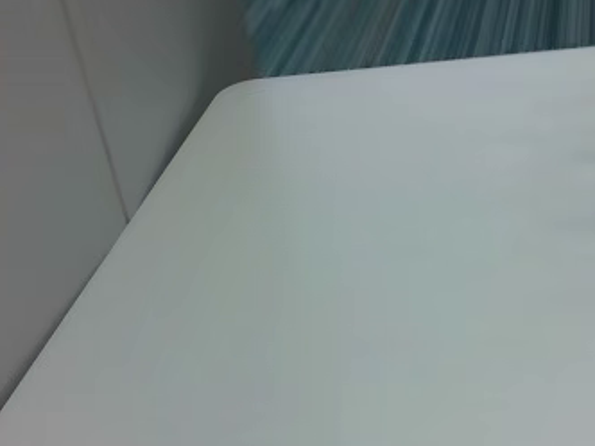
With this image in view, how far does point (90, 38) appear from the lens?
0.693 meters

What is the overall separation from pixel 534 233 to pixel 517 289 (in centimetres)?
5.5

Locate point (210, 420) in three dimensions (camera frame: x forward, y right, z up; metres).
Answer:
(0.533, -0.043, -0.097)

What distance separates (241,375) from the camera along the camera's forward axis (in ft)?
1.838

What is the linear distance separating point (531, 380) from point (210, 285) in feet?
0.672

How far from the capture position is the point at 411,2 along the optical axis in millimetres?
2784

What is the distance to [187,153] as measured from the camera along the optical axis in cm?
80.6

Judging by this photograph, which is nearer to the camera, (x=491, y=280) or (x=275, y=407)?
(x=275, y=407)

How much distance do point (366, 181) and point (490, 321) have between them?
7.10 inches

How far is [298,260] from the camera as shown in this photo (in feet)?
2.124

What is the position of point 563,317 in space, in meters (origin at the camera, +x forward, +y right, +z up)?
(0.553, 0.131, -0.047)

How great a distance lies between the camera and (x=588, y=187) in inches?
25.85

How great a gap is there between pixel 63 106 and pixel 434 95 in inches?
11.22

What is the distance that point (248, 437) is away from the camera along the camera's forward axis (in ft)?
1.693

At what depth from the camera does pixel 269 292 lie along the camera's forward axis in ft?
2.042

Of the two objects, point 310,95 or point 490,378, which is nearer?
point 490,378

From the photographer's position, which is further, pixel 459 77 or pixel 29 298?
pixel 459 77

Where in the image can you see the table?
(434,258)
